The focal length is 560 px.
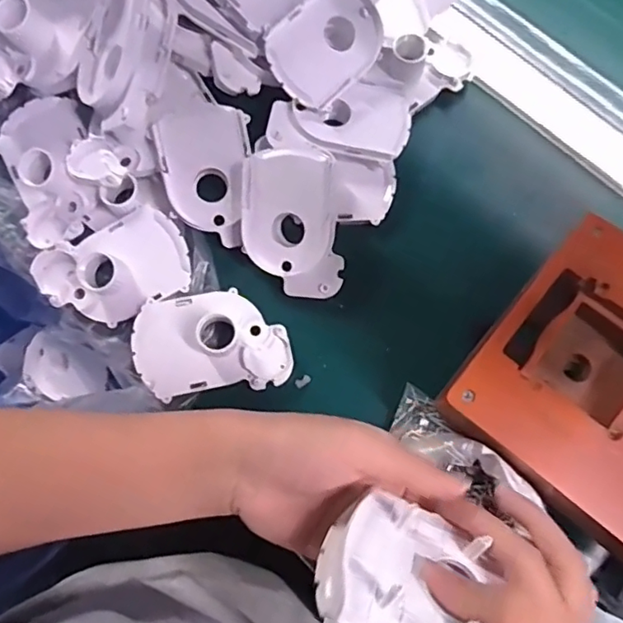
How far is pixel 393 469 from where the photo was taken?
253 mm

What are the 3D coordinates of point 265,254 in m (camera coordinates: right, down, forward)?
(-0.032, -0.040, 0.396)

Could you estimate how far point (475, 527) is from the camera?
0.831 ft

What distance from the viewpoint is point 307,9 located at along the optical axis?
0.392 m

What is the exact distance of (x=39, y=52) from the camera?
0.374m

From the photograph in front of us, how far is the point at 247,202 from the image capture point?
0.388 meters

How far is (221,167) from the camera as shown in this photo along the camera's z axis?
15.77 inches

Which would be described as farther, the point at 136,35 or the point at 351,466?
the point at 136,35

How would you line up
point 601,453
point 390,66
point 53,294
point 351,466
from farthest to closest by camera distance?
point 390,66
point 53,294
point 601,453
point 351,466

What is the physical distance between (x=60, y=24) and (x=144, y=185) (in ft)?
0.378

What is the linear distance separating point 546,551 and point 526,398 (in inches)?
3.58

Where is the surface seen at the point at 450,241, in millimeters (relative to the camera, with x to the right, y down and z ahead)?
(101, -51, 410)

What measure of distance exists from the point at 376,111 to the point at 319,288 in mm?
141

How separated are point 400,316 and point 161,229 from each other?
0.179 meters

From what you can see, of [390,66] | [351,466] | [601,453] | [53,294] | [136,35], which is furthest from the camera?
[390,66]

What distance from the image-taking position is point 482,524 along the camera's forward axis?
253mm

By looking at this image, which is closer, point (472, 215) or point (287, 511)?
point (287, 511)

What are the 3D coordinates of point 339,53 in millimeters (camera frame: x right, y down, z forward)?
(21, -186, 407)

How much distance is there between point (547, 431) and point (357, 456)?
12.9 cm

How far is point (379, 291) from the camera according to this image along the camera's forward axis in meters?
0.403

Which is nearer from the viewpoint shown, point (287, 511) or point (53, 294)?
point (287, 511)

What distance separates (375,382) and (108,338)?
190 mm

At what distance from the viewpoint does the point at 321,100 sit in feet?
1.334
